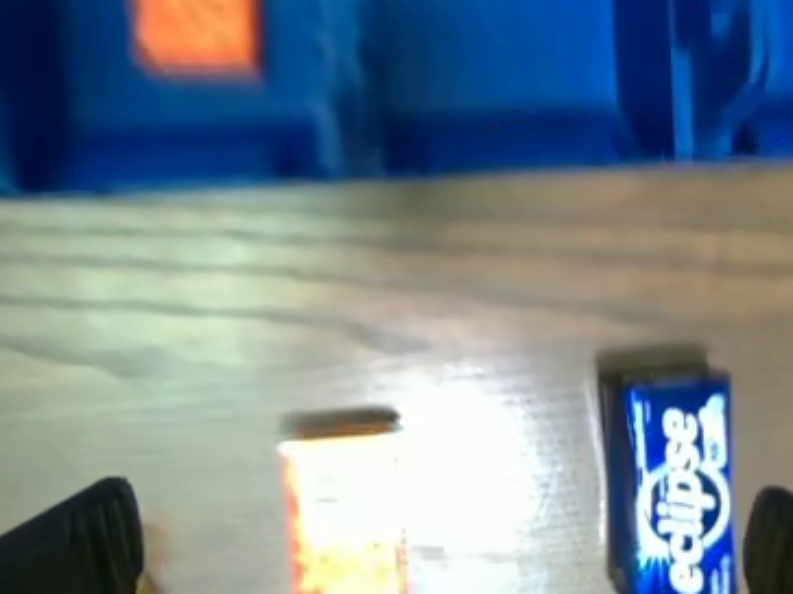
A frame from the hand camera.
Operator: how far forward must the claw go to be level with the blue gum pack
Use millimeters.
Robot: 107 mm
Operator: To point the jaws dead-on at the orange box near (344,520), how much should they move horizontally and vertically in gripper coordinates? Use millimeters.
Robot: Left by 36 mm; down by 110 mm
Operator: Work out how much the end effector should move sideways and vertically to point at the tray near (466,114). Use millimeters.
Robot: Right by 2 mm; up by 15 mm
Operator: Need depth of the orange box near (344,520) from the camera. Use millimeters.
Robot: 241 mm
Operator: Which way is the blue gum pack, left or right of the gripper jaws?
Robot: Right
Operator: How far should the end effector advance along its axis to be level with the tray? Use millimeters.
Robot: 165 mm
